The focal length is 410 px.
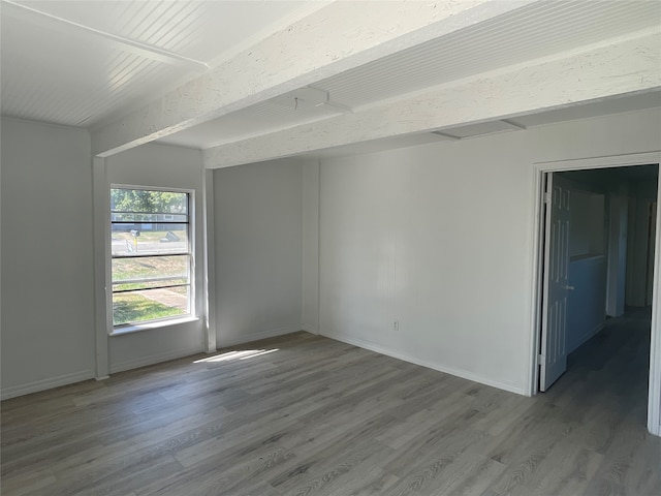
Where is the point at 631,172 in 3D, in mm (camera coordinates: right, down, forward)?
(4358, -1099, 5902)

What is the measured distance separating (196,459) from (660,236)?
3.76 m

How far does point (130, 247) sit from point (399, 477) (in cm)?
357

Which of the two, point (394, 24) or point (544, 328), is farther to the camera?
point (544, 328)

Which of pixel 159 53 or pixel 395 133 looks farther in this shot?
pixel 395 133

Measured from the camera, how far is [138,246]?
15.0ft

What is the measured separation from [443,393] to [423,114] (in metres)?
2.64

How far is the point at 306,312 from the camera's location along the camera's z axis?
624 cm

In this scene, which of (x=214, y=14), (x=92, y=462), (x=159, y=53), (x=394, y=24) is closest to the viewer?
(x=394, y=24)

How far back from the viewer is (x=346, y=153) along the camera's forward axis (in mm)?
5270

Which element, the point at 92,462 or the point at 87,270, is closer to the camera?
the point at 92,462

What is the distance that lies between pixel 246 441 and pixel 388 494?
114 centimetres

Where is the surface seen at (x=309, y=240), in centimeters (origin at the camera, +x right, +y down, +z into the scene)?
(-32, -12, 611)

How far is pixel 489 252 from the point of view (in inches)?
163

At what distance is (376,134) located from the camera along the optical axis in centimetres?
310

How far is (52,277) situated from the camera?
12.8 ft

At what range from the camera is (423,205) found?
466 centimetres

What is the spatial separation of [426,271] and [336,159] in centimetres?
202

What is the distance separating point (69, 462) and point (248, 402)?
139cm

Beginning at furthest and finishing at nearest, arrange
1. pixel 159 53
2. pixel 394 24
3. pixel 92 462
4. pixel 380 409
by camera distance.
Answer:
pixel 380 409 > pixel 92 462 > pixel 159 53 > pixel 394 24

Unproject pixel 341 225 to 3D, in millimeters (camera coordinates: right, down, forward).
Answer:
(149, -306, 5617)

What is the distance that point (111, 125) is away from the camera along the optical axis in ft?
12.0

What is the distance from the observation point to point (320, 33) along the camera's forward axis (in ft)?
5.35
